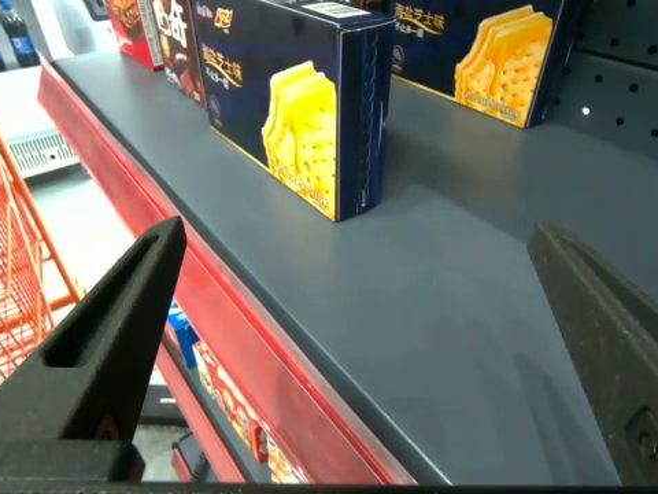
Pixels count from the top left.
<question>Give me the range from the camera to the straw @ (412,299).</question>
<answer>I'd need a view that shows the straw, and this one doesn't.</answer>
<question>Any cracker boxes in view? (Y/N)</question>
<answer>Y</answer>
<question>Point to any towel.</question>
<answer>I can't spot any towel.</answer>
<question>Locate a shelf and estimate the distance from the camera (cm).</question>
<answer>(440,316), 20.6 centimetres</answer>
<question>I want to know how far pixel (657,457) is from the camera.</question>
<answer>I'd say 7.5 centimetres.</answer>
